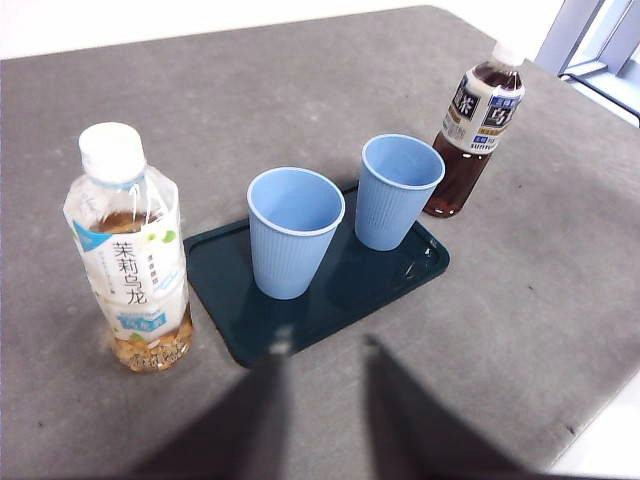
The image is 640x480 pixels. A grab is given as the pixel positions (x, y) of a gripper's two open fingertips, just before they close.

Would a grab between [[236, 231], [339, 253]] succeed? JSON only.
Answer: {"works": true}

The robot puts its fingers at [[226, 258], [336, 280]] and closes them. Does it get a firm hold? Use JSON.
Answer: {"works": false, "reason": "slips"}

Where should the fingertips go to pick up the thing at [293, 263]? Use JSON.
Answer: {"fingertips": [[242, 211], [343, 229]]}

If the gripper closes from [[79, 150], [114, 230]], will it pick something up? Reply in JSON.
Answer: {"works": true}

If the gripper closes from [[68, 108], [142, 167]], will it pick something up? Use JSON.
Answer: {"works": false, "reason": "finger_hits_object"}

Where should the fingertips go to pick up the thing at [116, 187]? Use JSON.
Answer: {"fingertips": [[34, 186], [186, 197]]}

